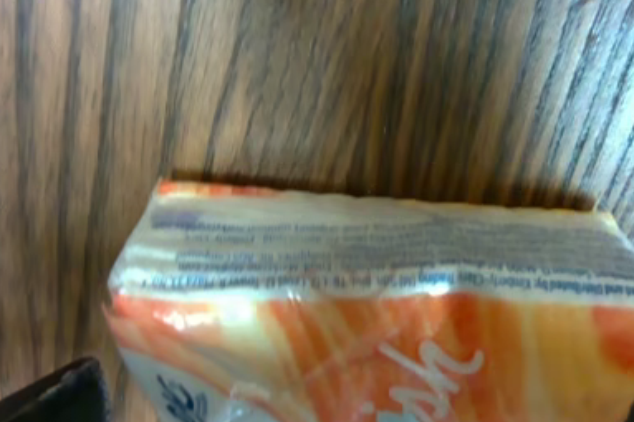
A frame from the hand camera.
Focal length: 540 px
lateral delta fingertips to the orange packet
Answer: Right by 0.2 inches
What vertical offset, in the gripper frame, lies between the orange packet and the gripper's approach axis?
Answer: Up by 1.1 inches
